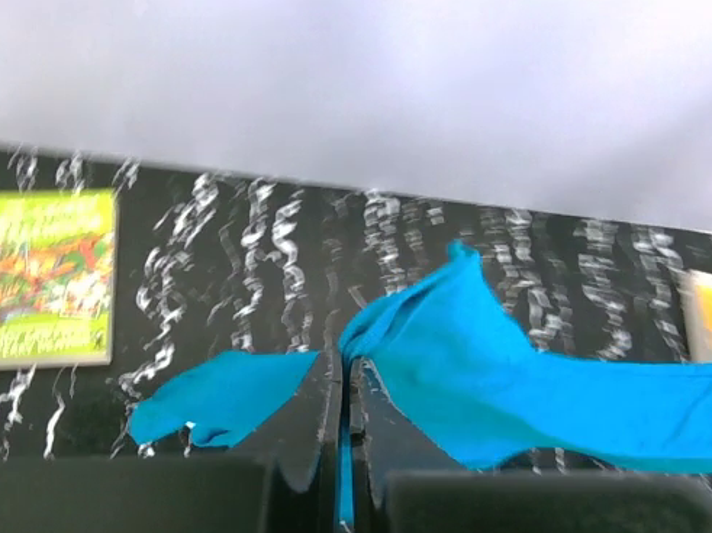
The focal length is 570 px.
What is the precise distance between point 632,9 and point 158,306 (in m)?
0.59

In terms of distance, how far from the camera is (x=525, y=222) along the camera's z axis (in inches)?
33.42

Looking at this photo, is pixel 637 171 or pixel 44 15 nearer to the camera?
pixel 44 15

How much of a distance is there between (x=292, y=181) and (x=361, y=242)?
0.420ft

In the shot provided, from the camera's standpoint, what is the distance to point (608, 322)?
2.609 ft

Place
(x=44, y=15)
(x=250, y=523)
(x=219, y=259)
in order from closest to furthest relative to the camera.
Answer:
(x=250, y=523) → (x=44, y=15) → (x=219, y=259)

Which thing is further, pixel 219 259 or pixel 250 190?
pixel 250 190

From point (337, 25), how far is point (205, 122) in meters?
0.20

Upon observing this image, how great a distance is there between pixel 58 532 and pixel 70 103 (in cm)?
70.8

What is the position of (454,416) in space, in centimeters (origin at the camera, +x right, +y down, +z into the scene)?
(3.4, 5.2, 19.4)

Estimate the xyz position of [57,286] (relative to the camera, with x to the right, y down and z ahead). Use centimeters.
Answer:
(-31.8, 2.1, 59.8)

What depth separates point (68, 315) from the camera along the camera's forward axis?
0.59 metres

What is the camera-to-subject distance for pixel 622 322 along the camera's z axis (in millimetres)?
802

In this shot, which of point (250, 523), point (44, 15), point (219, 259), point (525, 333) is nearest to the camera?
point (250, 523)

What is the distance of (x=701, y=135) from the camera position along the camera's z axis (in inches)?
28.84

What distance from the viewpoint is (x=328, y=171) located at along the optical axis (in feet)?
2.52

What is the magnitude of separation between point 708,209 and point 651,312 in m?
0.21

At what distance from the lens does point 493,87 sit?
647mm

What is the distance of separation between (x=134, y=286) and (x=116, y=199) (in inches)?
4.85

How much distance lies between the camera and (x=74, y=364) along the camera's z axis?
0.59 meters

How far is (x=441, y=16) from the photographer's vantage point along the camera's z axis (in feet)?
1.84

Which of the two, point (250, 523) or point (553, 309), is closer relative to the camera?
point (250, 523)

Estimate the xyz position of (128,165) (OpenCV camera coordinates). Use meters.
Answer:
(-0.290, -0.128, 0.725)
